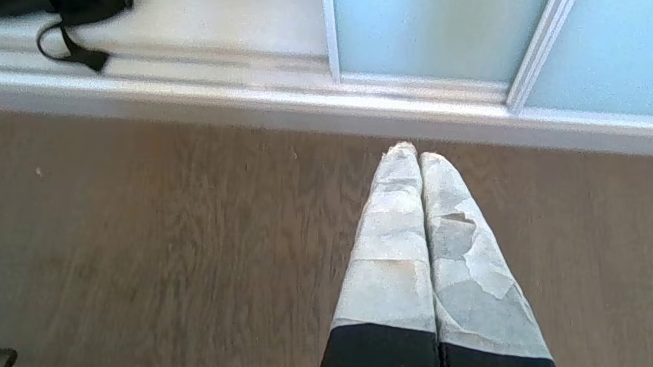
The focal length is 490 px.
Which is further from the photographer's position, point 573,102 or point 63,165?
point 63,165

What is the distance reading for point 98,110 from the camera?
0.870m

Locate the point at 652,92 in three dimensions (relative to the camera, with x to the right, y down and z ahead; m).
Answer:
(0.474, -0.132, 0.662)

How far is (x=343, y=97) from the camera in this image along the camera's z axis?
0.783 metres

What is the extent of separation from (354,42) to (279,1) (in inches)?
9.00

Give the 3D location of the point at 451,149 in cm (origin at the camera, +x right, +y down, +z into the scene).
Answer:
(21.0, -5.6, 79.4)

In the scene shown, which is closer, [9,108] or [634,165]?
[634,165]

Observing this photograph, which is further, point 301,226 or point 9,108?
point 9,108

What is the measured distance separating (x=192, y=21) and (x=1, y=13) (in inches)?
11.73

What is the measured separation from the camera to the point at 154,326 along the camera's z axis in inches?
28.47

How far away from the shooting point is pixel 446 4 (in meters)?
0.623

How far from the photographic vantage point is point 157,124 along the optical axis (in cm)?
87.0

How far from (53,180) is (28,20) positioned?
28.4 cm

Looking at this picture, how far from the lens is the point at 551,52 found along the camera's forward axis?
2.032 ft

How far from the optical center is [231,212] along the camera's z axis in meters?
0.791

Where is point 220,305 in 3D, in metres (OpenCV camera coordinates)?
(-0.153, 0.180, 0.729)

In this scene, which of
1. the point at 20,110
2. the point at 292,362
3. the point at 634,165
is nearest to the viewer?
the point at 292,362

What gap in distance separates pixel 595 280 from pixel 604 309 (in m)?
0.046

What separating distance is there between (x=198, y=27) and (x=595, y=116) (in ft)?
2.191

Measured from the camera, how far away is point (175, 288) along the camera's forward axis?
74.5 cm

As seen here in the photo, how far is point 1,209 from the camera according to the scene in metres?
0.819

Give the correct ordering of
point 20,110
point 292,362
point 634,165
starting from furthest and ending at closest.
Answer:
1. point 20,110
2. point 634,165
3. point 292,362

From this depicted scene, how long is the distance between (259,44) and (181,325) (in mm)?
464
